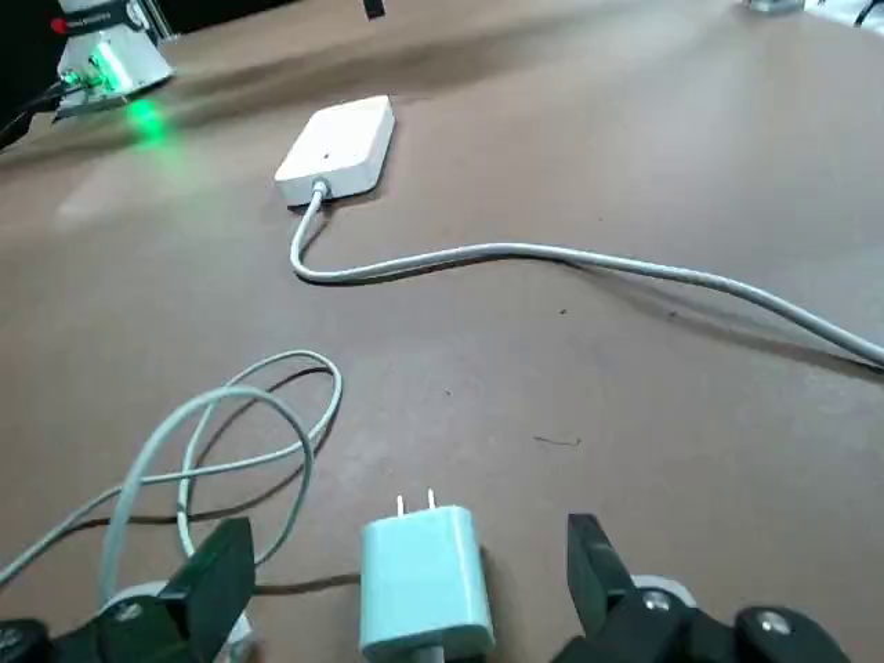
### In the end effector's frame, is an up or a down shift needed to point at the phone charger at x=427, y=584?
Down.

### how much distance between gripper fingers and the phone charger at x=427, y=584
3.4 cm.

